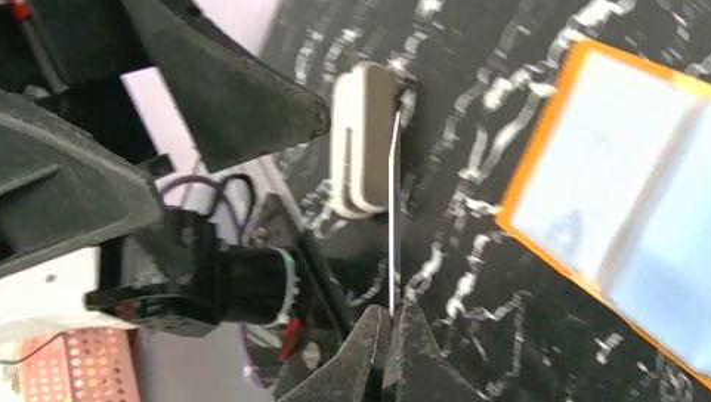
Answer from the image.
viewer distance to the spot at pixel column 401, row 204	428 millimeters.
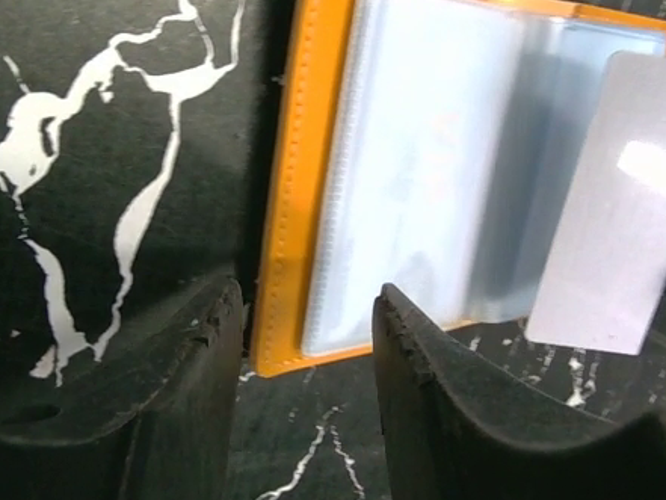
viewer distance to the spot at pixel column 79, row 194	133 millimeters.
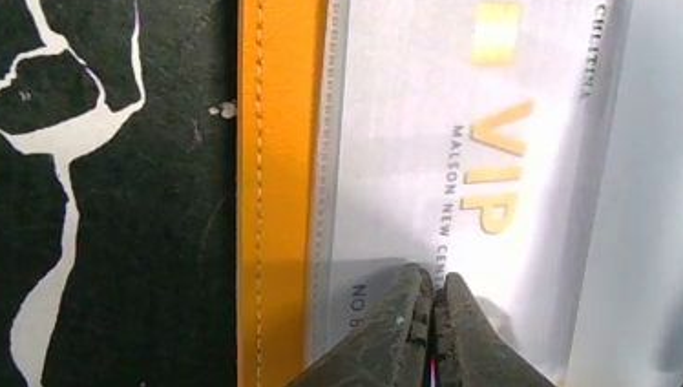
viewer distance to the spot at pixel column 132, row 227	137 millimeters.
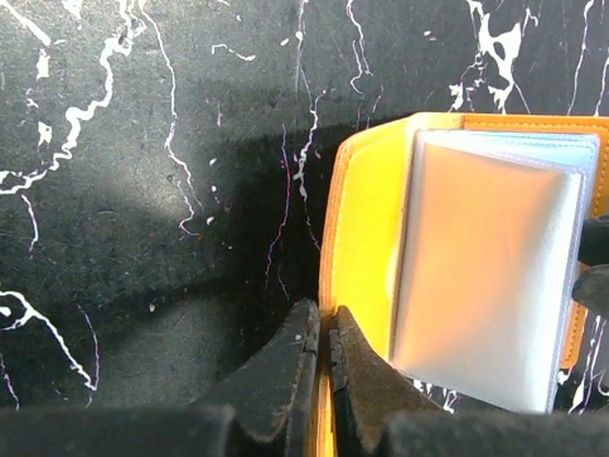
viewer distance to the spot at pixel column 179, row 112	146 millimeters.
